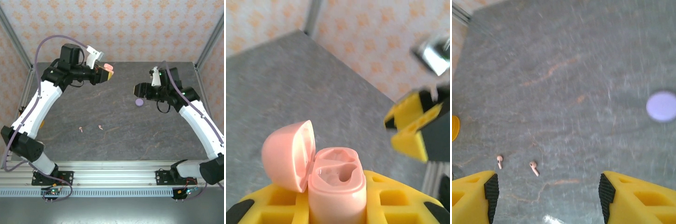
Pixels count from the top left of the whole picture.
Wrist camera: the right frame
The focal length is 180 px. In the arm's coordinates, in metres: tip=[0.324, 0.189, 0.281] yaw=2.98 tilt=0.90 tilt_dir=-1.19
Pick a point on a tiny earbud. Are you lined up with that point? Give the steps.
Tiny earbud: pixel (533, 168)
Spot straight below the gripper: (633, 168)
Gap right in the picture ≈ -0.205 m
Gap up in the picture ≈ -0.003 m
Picture right, in the arm's axes = (cos(yaw), sin(yaw)) = (cos(2.98), sin(2.98)) = (-0.987, 0.161)
Picture up, in the arm's axes = (-sin(yaw), cos(yaw)) = (-0.161, -0.987)
Move = gap right × picture right + gap up × picture up = -0.205 × (-0.987, 0.161) + (-0.003) × (-0.161, -0.987) = (0.203, -0.030) m
Target = tip + move = (0.324, 0.189) + (0.203, -0.030) = (0.527, 0.159) m
Distance to move = √(0.203² + (-0.030)²) = 0.205 m
Lined up (within 0.02 m)? 0.205 ≥ 0.02, so no
